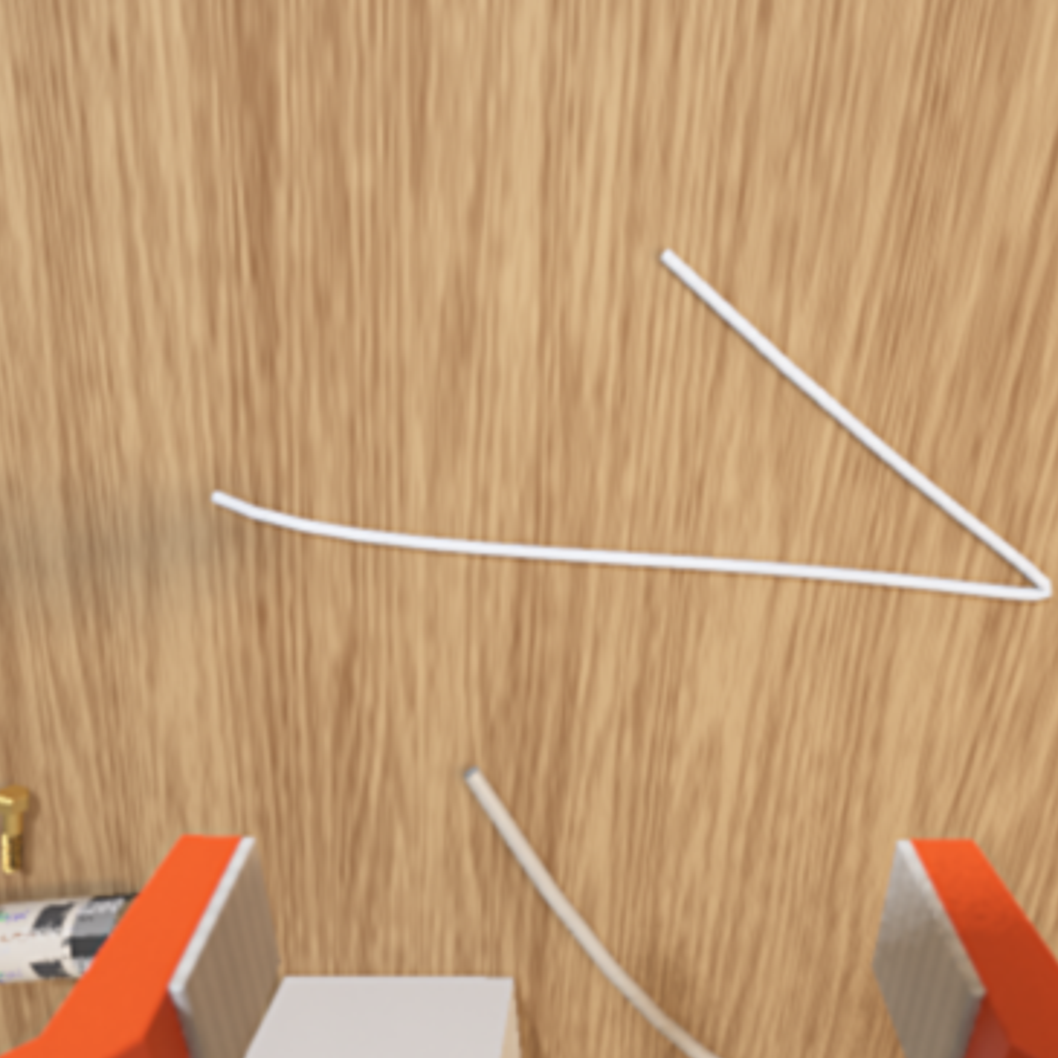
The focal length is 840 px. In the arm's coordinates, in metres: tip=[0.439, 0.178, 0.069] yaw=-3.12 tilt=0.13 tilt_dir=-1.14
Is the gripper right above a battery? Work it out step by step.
Battery: at (47, 937)
Where the gripper would land: (603, 543)
Offset right in the picture ≈ -0.187 m
Offset up in the picture ≈ -0.135 m
Picture right, in the arm's axes = (cos(yaw), sin(yaw)) = (cos(-3.12), sin(-3.12)) = (-1.000, -0.022)
Picture up, in the arm's axes = (-sin(yaw), cos(yaw)) = (0.022, -1.000)
Move = offset right · picture right + offset up · picture up = -0.187 · (-1.000, -0.022) + (-0.135) · (0.022, -1.000) = (0.184, 0.139) m
Target = tip + move = (0.439, 0.178) + (0.184, 0.139) = (0.623, 0.317) m
Length of the move = √(0.184² + 0.139²) = 0.231 m
Lined up (within 0.02 m)? 0.231 ≥ 0.02, so no
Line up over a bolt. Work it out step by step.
Bolt: at (13, 824)
Where the gripper would land: (603, 543)
Offset right in the picture ≈ -0.203 m
Offset up in the picture ≈ -0.102 m
Picture right, in the arm's axes = (cos(yaw), sin(yaw)) = (cos(-3.12), sin(-3.12)) = (-1.000, -0.022)
Picture up, in the arm's axes = (-sin(yaw), cos(yaw)) = (0.022, -1.000)
Move = offset right · picture right + offset up · picture up = -0.203 · (-1.000, -0.022) + (-0.102) · (0.022, -1.000) = (0.201, 0.106) m
Target = tip + move = (0.439, 0.178) + (0.201, 0.106) = (0.640, 0.284) m
Length of the move = √(0.201² + 0.106²) = 0.227 m
Lined up already (within 0.02 m)? 0.227 ≥ 0.02, so no
